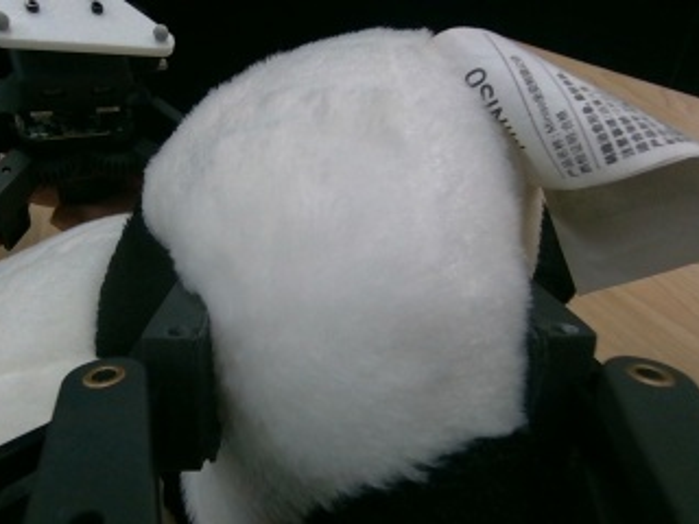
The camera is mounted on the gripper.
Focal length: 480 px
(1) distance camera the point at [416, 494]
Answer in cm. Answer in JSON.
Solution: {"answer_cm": 6.8}
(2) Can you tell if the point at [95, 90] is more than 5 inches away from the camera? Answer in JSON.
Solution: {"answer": true}
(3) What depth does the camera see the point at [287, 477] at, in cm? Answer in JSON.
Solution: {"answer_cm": 7.2}
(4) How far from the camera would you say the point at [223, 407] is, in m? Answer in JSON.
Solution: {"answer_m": 0.076}
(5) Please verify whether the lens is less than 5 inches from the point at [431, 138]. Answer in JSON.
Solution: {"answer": true}
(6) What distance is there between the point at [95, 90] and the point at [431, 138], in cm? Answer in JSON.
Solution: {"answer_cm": 16.7}
